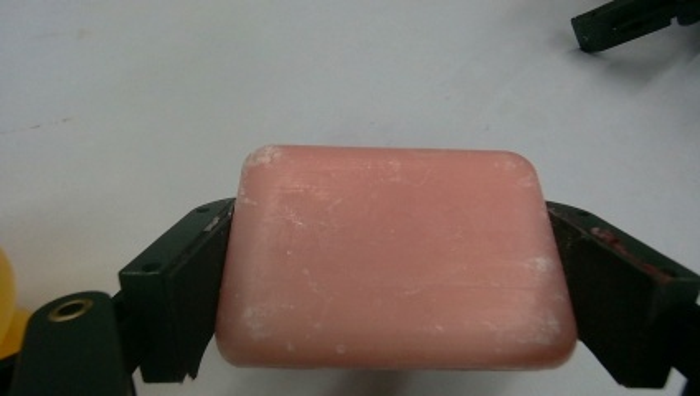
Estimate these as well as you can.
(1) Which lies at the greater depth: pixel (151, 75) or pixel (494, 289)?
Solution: Pixel (151, 75), I'd say.
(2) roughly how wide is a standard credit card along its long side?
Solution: a standard credit card is about 8.6 centimetres along its long side.
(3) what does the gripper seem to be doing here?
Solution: it seems to be gripping a pink block between its jaws.
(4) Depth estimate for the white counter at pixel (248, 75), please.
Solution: The camera is 0.198 m from the white counter at pixel (248, 75).
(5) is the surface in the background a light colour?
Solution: yes, it's a whitish or light grey surface.
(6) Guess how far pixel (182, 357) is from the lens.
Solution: 0.066 m from the camera.
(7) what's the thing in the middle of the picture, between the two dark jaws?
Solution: a pink block, maybe soap
